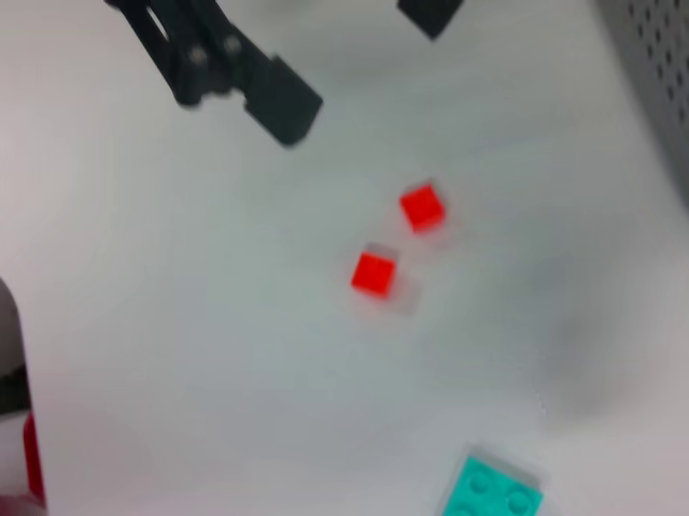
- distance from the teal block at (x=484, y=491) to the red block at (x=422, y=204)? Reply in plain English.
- Around 122 mm.
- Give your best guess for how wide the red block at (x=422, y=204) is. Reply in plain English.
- Close to 16 mm.
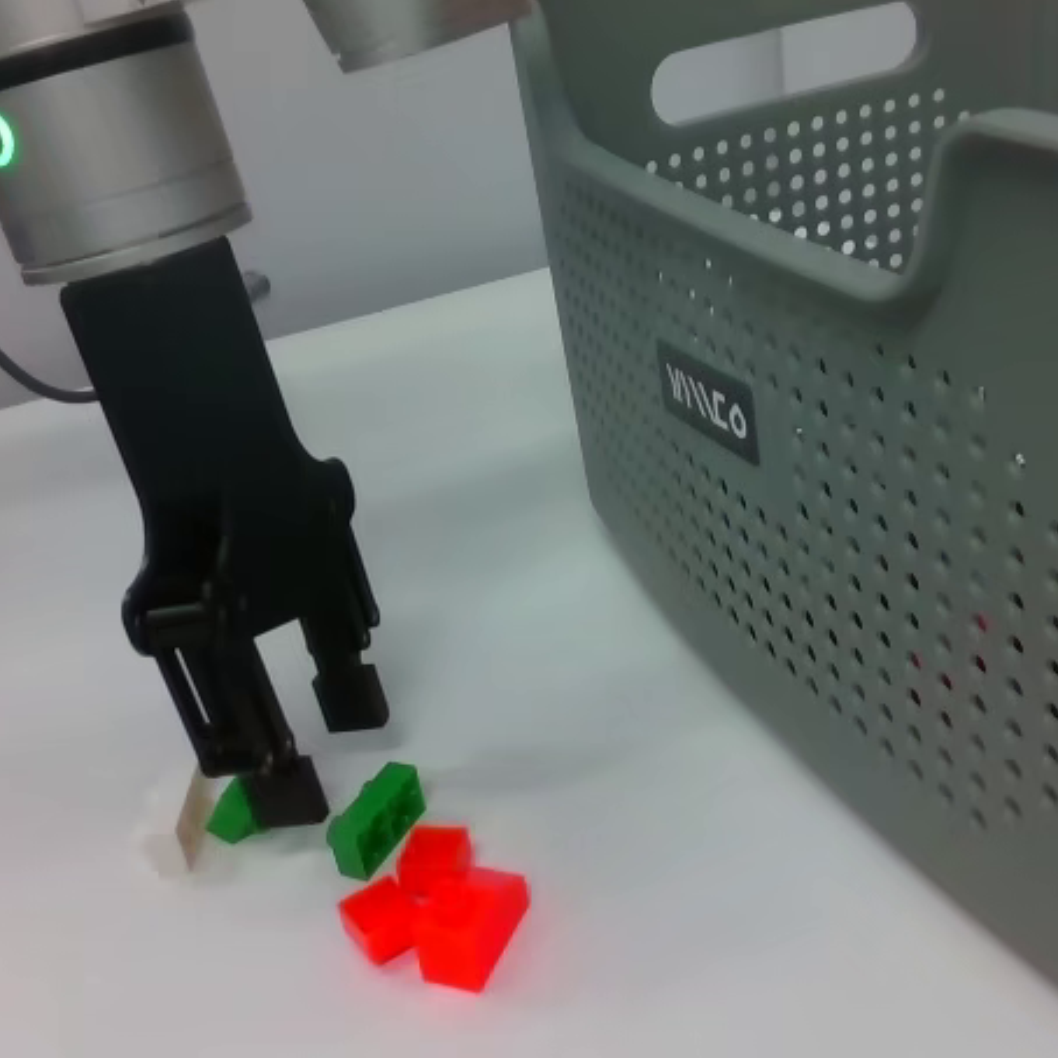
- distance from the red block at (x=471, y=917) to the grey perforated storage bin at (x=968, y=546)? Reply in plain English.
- Around 154 mm.
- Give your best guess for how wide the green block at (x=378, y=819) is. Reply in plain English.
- Close to 17 mm.
